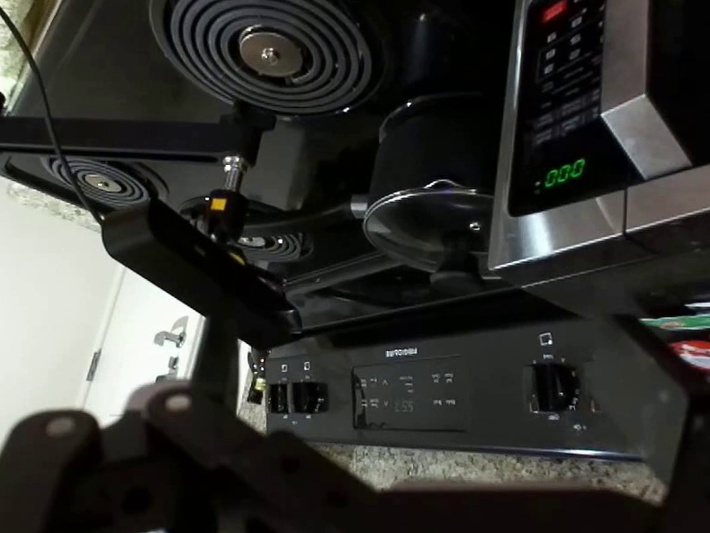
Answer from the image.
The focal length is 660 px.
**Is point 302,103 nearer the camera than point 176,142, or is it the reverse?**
point 176,142

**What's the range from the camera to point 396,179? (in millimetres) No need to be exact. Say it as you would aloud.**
six hundred fifty-nine millimetres

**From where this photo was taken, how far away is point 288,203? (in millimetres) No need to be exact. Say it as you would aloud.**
nine hundred thirty-eight millimetres

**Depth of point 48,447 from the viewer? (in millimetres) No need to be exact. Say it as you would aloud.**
ninety-eight millimetres

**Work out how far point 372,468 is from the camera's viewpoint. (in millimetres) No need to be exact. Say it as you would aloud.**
one thousand forty-seven millimetres

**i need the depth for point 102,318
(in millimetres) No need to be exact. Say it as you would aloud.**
two thousand seven hundred twenty-three millimetres

